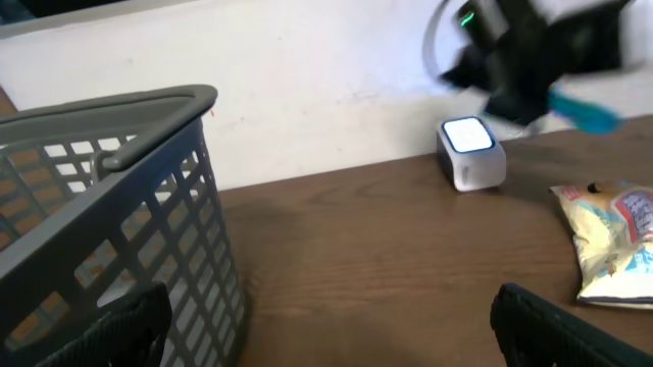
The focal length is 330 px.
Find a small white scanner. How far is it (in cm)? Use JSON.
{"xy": [471, 153], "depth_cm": 53.1}
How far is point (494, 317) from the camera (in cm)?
9.7
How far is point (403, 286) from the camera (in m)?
0.409
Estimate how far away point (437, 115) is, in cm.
64.3
